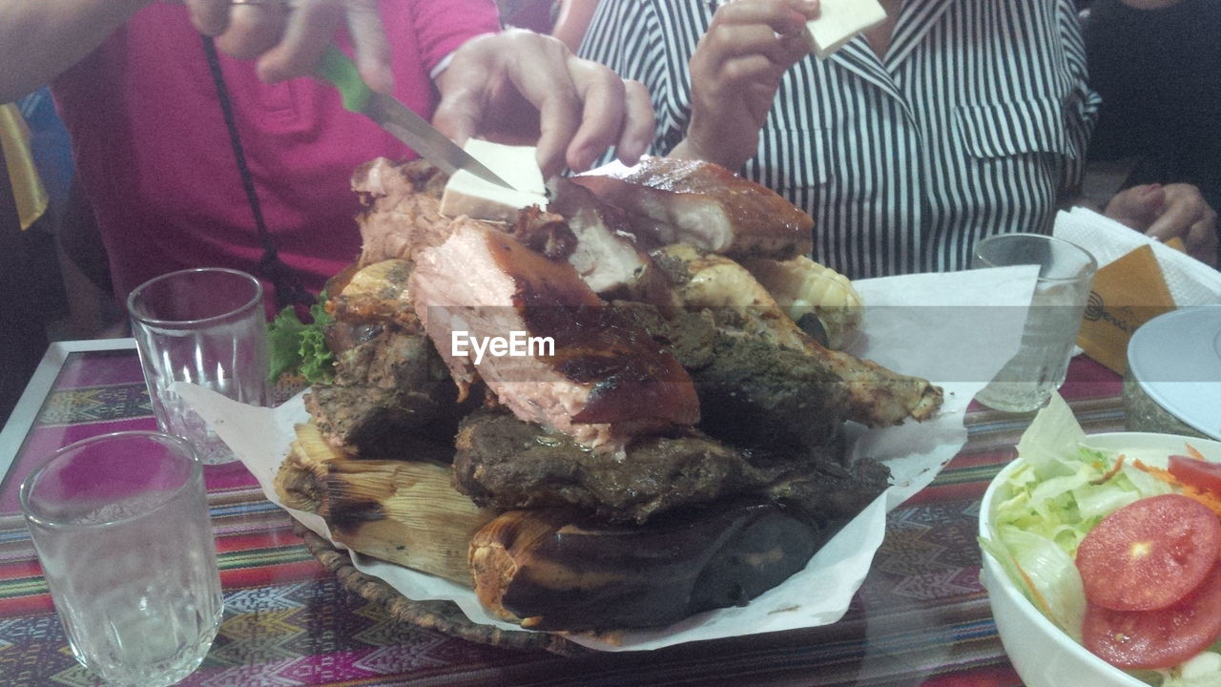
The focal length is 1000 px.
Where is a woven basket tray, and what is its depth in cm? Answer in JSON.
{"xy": [427, 610], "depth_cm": 44.3}
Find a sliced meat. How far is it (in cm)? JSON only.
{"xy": [651, 472], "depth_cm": 44.9}
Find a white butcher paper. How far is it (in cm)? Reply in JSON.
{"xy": [911, 451], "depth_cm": 57.5}
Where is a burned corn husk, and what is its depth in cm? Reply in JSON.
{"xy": [635, 565], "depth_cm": 43.1}
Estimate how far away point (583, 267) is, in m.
0.520
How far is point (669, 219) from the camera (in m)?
0.570
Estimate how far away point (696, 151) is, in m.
0.613
